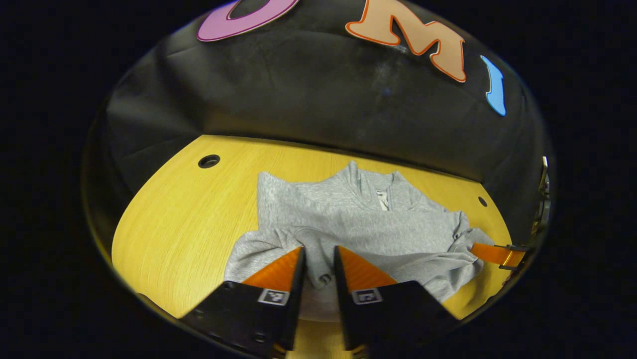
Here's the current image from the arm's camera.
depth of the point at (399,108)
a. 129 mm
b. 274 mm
b
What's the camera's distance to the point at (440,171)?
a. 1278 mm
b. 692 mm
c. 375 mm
c
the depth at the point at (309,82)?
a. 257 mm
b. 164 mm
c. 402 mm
a
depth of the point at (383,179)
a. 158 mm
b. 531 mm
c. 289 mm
c
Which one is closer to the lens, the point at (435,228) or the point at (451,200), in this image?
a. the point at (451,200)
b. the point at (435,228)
b
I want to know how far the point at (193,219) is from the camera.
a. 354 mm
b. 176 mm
b
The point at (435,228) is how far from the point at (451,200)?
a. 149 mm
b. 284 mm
a
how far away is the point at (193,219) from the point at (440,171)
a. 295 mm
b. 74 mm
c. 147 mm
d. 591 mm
d
